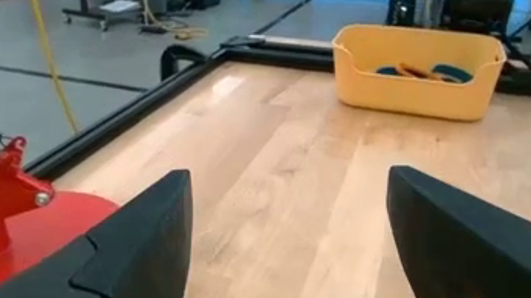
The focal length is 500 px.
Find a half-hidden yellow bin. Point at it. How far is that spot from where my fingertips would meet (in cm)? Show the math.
Where the fingertips would meet: pixel (287, 183), depth ≈ 11.0 cm
Half-hidden yellow bin: pixel (371, 46), depth ≈ 71.2 cm
Forward = object depth - fingertip depth = 71.2 - 11.0 = 60.2 cm
Right of the fingertips ≈ 17.6 cm
Down from the fingertips ≈ -9.1 cm
Total distance = √(forward² + right² + down²) = √(60.2² + 17.6² + (-9.1)²) = 63.4 cm
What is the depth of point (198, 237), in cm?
38.4
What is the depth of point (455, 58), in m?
0.677
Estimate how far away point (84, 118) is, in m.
2.671
